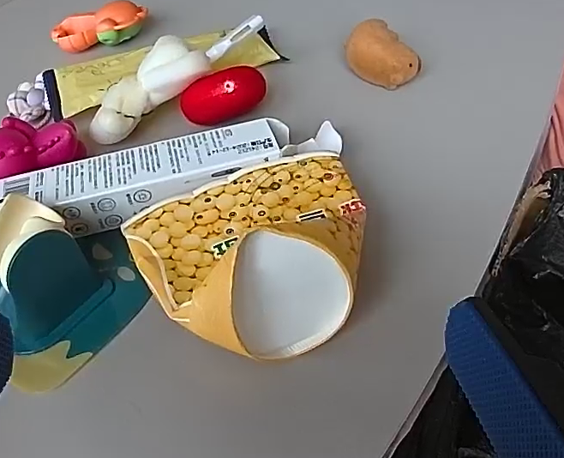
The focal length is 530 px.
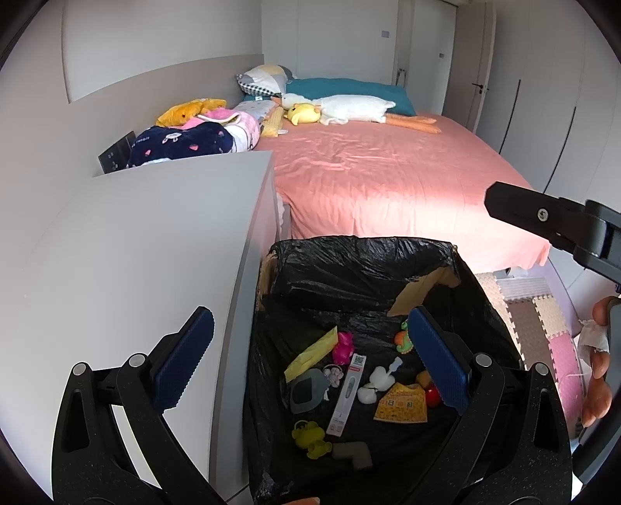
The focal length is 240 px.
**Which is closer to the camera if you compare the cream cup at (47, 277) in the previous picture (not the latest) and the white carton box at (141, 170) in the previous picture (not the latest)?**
the cream cup

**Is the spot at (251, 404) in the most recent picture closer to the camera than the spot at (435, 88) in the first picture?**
yes

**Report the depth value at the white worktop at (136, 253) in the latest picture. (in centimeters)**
22.7cm

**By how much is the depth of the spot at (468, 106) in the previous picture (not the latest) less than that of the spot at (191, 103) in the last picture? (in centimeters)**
34.1cm

